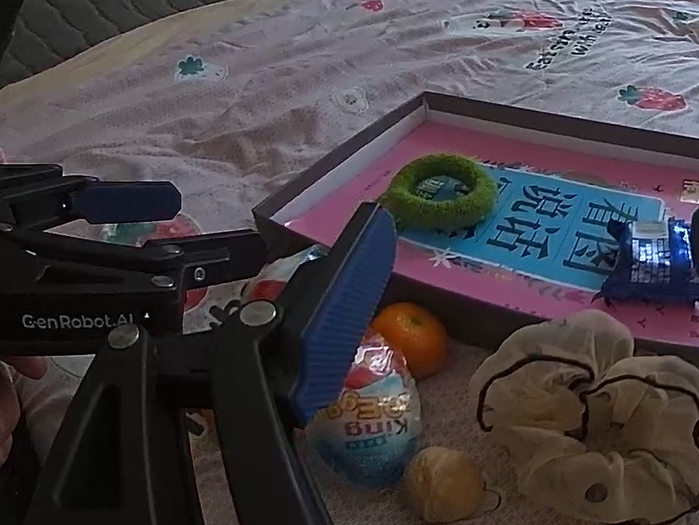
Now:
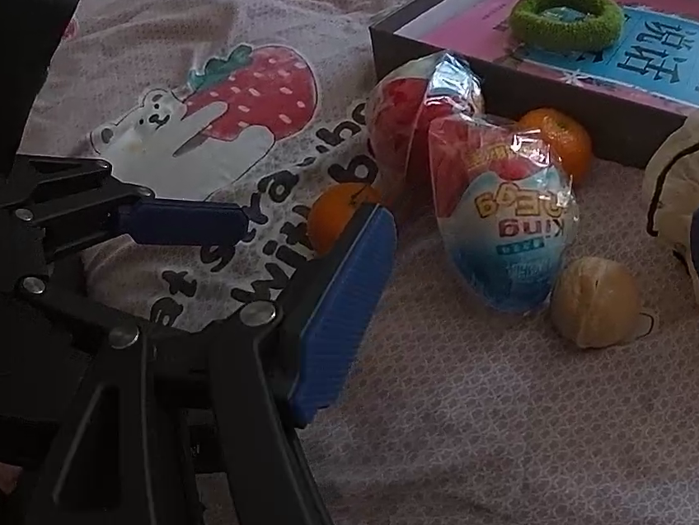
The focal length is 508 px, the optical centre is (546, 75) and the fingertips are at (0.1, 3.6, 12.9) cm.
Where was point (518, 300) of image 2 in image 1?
[371, 482]
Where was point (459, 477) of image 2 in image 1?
out of view
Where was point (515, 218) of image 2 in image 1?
[358, 421]
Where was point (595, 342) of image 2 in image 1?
[441, 519]
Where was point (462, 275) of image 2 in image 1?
[322, 459]
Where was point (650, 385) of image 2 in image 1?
out of view
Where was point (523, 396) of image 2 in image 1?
out of view
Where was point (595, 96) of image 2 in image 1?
[449, 291]
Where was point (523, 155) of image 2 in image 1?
[364, 366]
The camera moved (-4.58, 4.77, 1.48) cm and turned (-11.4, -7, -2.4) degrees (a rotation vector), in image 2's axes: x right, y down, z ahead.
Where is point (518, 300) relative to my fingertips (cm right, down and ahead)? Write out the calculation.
In image 1: (371, 482)
Lens distortion: too large to triangulate
Estimated depth ~ 16.7 cm
Right of the camera ~ -1.0 cm
Down from the camera ~ 7.9 cm
Offset = (right, down, depth) - fingertips = (-1.0, 7.9, 16.7) - (0.1, 3.6, 12.9) = (-1.1, 4.3, 3.8) cm
If I closed now, would that point be between the fingertips? no
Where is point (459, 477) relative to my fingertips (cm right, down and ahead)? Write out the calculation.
In image 1: out of view, so can't triangulate
Estimated depth ~ 11.8 cm
Right of the camera ~ -2.7 cm
Down from the camera ~ 12.3 cm
Offset = (right, down, depth) - fingertips = (-2.7, 12.3, 11.8) - (0.1, 3.6, 12.9) = (-2.8, 8.7, -1.1) cm
If I closed now, would that point be between the fingertips? no
